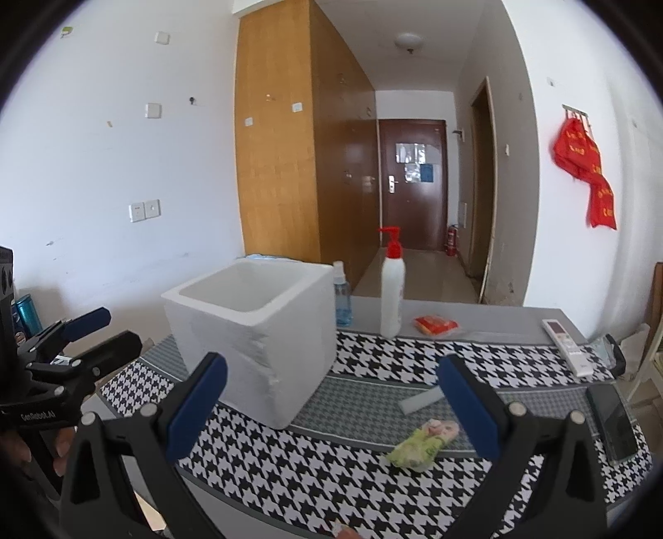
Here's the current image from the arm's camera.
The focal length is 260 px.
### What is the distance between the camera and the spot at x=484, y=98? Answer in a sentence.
It's about 155.5 cm away.

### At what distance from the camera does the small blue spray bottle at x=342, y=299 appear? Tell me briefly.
Approximately 49.6 cm.

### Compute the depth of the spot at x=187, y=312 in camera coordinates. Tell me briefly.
About 25.3 cm.

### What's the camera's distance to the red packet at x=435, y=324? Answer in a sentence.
It's 44.2 cm away.

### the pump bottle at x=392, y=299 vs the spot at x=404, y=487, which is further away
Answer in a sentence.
The pump bottle at x=392, y=299 is further away.

